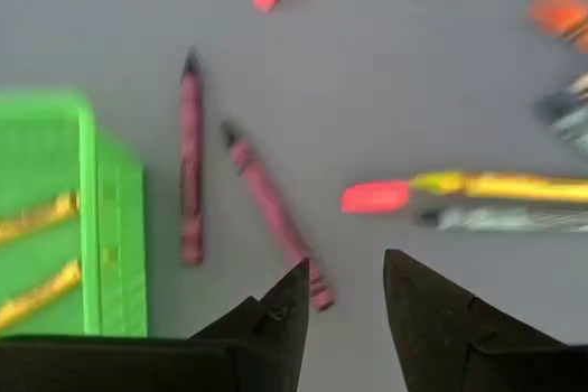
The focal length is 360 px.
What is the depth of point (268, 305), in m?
0.070
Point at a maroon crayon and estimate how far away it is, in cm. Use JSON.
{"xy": [190, 85], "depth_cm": 15.7}
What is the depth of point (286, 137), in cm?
16.1
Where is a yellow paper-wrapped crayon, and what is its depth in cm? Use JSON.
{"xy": [486, 184], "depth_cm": 15.0}
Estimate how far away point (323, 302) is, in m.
0.153
